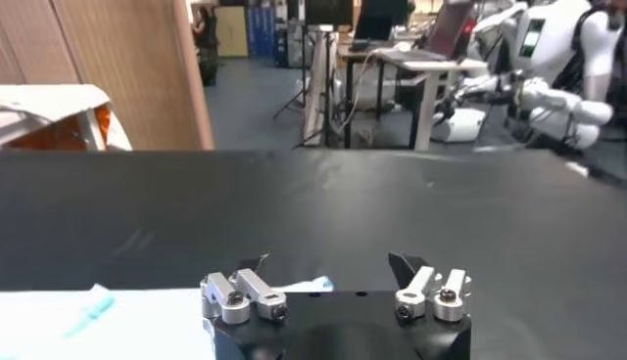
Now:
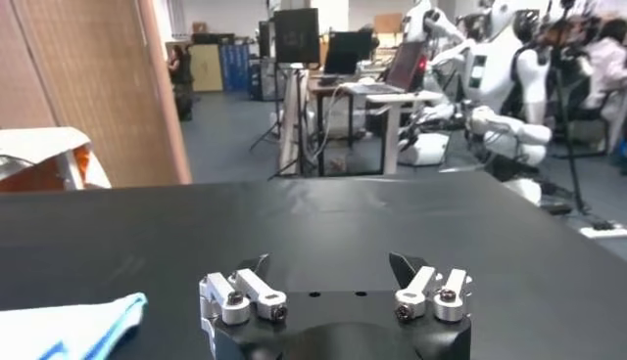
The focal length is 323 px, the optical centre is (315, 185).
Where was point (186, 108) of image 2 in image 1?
[210, 73]
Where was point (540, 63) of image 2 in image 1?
[611, 28]
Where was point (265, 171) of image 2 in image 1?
[288, 141]
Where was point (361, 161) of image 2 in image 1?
[388, 135]
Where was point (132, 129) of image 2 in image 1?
[155, 91]
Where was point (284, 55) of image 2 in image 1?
[314, 15]
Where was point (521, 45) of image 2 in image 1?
[589, 7]
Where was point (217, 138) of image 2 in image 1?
[241, 104]
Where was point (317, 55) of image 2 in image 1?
[350, 16]
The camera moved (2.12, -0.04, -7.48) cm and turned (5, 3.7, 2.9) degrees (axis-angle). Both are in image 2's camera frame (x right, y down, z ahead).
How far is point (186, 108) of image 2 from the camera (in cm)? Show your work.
Match in image 1: (210, 73)
Lens distortion: small
With the camera's turn undone = (210, 73) rotated by (-5, -3.7, -2.9) degrees = (185, 107)
Disparity in x = 185 - 186 = -1 px, too small to triangulate
Depth ≈ 480.9 cm
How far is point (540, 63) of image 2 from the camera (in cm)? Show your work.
Match in image 1: (611, 28)
Lens distortion: small
With the camera's turn undone = (611, 28) rotated by (-5, -3.7, -2.9) degrees = (558, 56)
Disparity in x = 558 - 540 = 18 px
Pixels from centre = 558 - 315 = 243 px
Depth = (focal length × move right - pixels from centre × move ahead) / disparity = (323 × 2.12 - 243 × (-7.48)) / 18 = (684.76 - (-1817.64)) / 18 = 2502.4 / 18 = 139.0 cm
